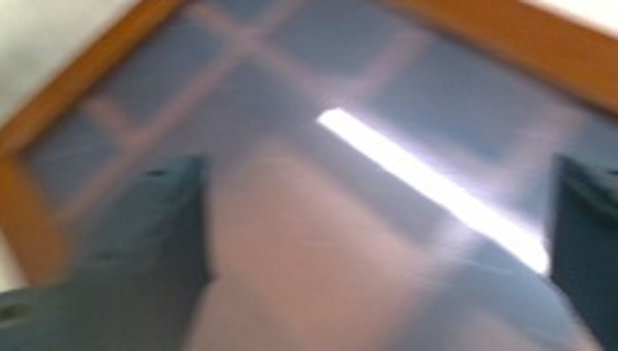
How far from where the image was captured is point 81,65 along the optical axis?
1.156ft

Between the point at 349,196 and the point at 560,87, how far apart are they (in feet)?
0.32

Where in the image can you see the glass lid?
[298, 65]

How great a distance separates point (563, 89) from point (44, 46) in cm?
34.0

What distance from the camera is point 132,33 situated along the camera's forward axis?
0.35 meters

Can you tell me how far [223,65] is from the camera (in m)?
0.31

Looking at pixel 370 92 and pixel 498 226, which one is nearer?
pixel 498 226

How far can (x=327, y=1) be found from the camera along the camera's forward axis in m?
0.30

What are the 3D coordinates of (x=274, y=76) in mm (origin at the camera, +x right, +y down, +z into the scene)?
(-17, -49, 290)

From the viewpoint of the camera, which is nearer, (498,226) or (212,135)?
(498,226)

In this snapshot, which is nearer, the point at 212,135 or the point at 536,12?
the point at 536,12

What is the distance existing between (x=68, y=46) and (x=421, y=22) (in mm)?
248

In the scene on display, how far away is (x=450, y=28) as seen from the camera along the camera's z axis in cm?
26.4

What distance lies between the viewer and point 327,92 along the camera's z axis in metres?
0.27

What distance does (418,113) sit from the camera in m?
0.25

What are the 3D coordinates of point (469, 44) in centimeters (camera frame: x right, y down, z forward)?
(7.2, -5.9, 25.6)

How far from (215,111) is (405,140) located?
10.1cm

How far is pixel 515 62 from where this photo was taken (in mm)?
243
